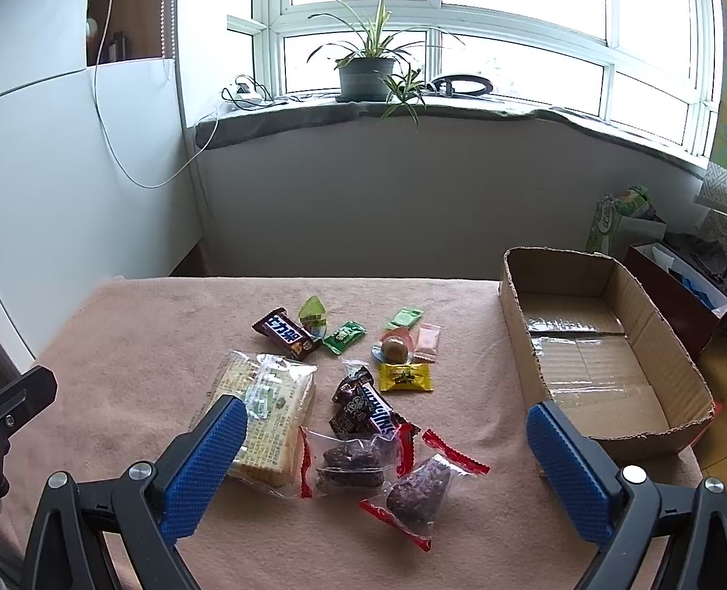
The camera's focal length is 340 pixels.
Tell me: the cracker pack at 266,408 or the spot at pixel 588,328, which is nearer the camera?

The cracker pack at 266,408

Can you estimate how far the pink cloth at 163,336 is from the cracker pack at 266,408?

About 21.3 cm

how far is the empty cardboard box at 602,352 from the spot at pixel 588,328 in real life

About 4.0 cm

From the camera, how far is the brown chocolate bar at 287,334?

About 33.2 cm

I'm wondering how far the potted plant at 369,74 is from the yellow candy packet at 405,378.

About 70.7 cm

